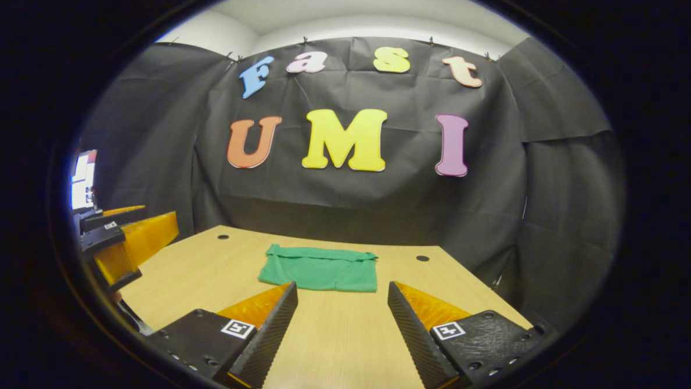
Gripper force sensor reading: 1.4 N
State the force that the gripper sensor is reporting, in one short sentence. The gripper force sensor reads 1.4 N.
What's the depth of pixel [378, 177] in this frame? 0.723m.
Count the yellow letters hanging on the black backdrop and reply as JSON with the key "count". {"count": 2}
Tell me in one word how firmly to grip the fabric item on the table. Gently
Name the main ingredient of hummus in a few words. Chickpeas
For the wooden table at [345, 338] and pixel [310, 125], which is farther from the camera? Pixel [310, 125].
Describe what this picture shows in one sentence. A fisheye view shows gripper jaws over a wooden table with a folded green cloth on it, in front of a black backdrop decorated with colorful letters.
